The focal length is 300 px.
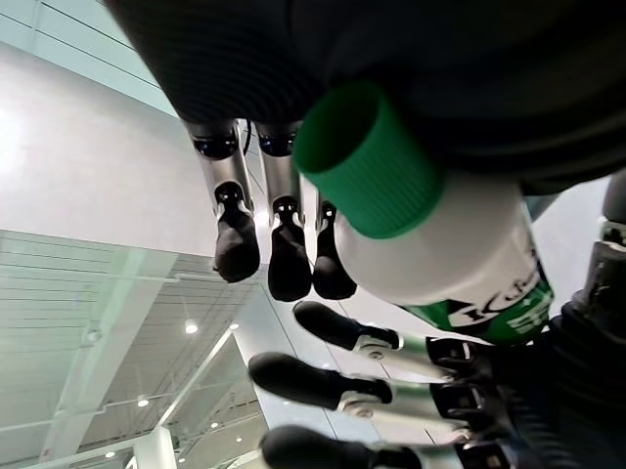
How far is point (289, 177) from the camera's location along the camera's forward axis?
0.13 metres

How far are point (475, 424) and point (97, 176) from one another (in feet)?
3.77

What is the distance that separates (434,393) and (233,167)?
0.12m

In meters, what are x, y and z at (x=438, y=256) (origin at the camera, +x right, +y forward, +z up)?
(0.028, 0.073, -0.001)

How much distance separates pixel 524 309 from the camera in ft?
0.34

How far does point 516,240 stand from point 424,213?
2.5 cm

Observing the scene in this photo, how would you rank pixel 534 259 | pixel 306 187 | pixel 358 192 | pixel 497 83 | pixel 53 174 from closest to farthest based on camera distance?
pixel 497 83 < pixel 358 192 < pixel 534 259 < pixel 306 187 < pixel 53 174

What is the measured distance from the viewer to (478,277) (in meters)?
0.07

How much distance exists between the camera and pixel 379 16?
0.04 m

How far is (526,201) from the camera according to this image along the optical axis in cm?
7.5

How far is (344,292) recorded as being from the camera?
0.479 ft

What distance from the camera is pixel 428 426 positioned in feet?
0.41

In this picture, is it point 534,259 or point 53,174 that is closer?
point 534,259

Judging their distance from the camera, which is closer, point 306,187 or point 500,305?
point 500,305

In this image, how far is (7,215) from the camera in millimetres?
828

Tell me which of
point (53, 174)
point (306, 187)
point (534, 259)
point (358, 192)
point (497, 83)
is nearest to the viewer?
point (497, 83)

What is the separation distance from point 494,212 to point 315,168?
0.132ft

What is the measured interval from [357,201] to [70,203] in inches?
44.37

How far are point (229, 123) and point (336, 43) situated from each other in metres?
0.06

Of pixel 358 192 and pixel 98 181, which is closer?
pixel 358 192

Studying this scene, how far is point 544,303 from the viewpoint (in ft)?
0.35

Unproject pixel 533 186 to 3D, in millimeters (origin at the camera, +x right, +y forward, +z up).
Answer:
(46, 66, 14)

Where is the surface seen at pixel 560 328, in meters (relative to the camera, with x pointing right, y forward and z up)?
(0.105, 0.134, -0.033)
